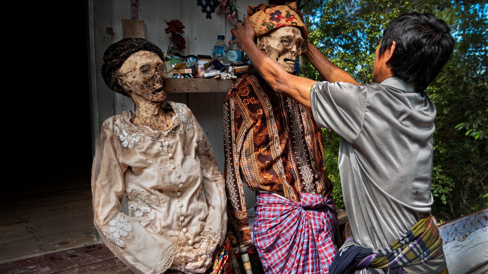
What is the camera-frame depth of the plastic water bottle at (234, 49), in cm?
284.2
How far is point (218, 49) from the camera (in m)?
2.947
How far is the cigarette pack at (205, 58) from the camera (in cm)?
271.7
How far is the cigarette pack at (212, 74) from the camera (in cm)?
254.5
